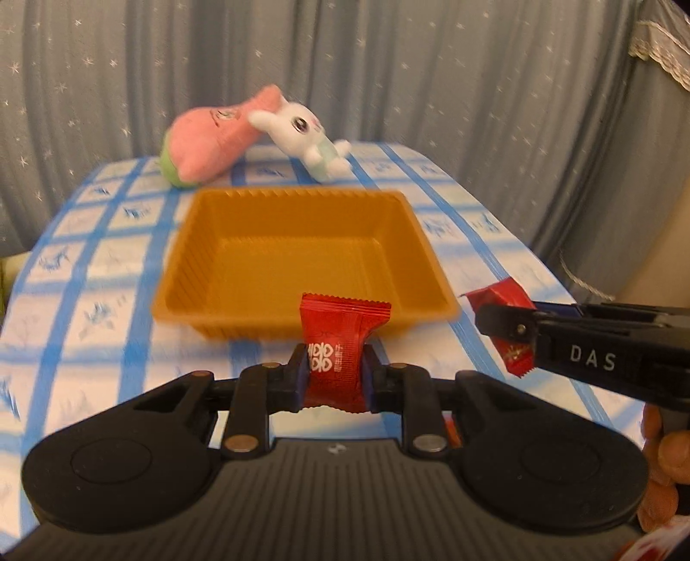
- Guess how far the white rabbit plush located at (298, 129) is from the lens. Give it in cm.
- 47.9 cm, roughly.
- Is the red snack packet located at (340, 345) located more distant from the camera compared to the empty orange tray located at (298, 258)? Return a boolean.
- False
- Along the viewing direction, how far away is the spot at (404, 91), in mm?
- That's 763 mm.
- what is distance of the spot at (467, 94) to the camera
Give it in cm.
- It's 76.8 cm away.
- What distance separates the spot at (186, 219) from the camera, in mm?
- Roughly 335 mm.
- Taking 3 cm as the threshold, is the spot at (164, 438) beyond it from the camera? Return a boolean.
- True
